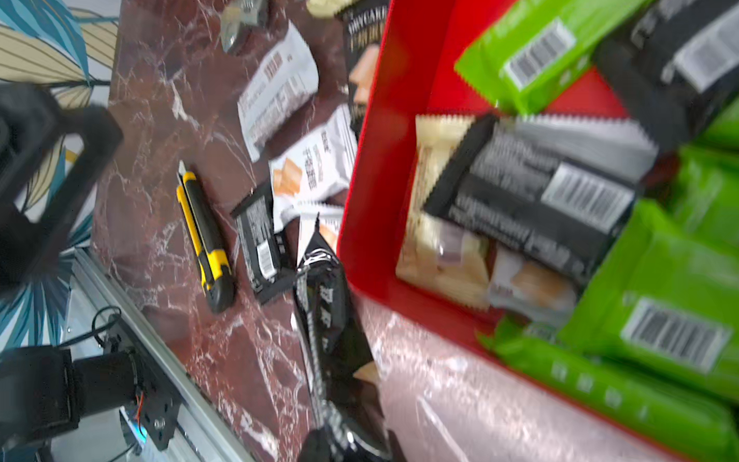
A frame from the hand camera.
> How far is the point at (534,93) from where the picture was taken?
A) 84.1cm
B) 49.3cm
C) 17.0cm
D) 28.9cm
C) 17.0cm
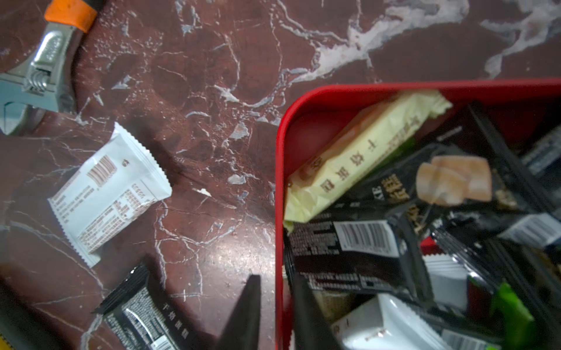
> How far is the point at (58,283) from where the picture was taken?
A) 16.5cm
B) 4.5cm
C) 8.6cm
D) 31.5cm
A) 16.5cm
